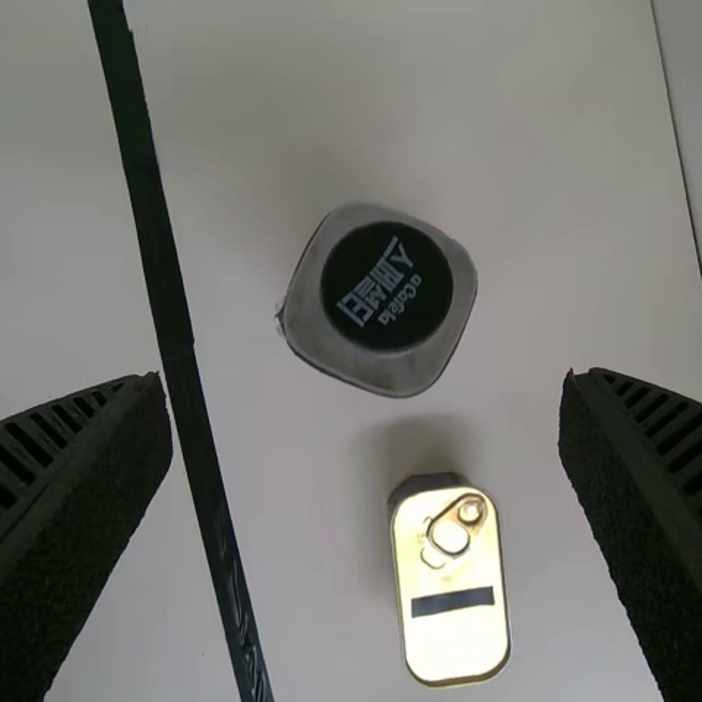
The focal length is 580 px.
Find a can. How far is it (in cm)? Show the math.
Location: (445, 519)
Edges: (397, 584), (503, 573)
Size in pixels = sqrt((503 - 397)**2 + (584 - 573)**2) = 107 px
Real size ~ 5.4 cm
Distance = focal length * real size / size in pixels = 580 * 5.4 / 107 = 29.3 cm
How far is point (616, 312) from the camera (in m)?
0.342
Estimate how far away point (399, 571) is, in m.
0.287
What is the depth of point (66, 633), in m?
0.077
